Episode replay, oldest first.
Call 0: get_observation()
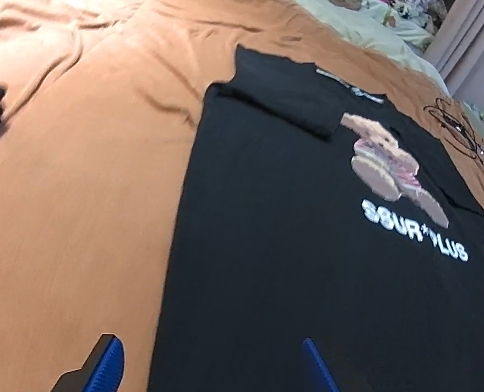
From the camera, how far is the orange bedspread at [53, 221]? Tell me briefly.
The orange bedspread at [53, 221] sits about 8.0 inches away.
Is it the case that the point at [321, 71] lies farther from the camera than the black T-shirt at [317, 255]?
Yes.
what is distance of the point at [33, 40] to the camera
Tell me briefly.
14.8 inches, roughly.
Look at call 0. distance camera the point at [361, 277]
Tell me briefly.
Roughly 10.3 inches.
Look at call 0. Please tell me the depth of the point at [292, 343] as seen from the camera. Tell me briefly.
I'd say 7.8 inches.
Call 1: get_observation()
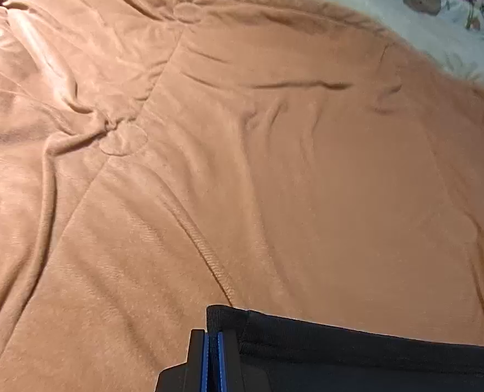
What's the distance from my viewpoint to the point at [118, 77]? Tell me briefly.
Somewhere near 16.2 inches.
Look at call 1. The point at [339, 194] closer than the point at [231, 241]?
No.
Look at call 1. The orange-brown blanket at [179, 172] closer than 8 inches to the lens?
No.
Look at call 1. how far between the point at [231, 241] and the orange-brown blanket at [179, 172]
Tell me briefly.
Best guess: 3.4 inches.
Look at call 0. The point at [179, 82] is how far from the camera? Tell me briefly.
I'd estimate 15.9 inches.
